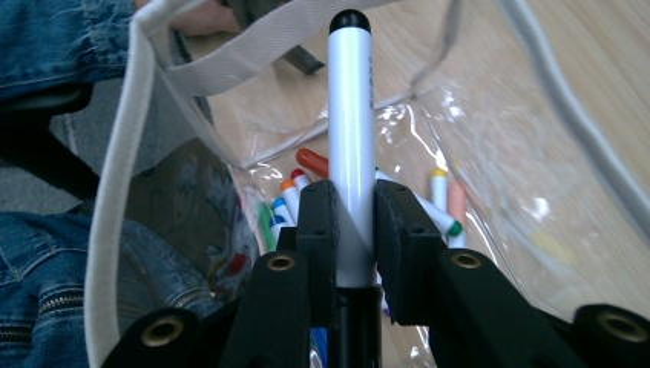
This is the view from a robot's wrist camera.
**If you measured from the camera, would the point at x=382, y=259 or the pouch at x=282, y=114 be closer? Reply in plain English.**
Going with the point at x=382, y=259.

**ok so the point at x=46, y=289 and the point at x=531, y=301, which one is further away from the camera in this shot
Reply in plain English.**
The point at x=531, y=301, it's more distant.

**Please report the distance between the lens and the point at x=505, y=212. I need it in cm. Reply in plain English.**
The point at x=505, y=212 sits about 30.9 centimeters away.

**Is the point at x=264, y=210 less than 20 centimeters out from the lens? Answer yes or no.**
No

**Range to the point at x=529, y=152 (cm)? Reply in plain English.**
Somewhere near 32.4 centimeters.

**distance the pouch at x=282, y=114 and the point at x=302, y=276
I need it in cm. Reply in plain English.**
About 30.1 centimeters apart.

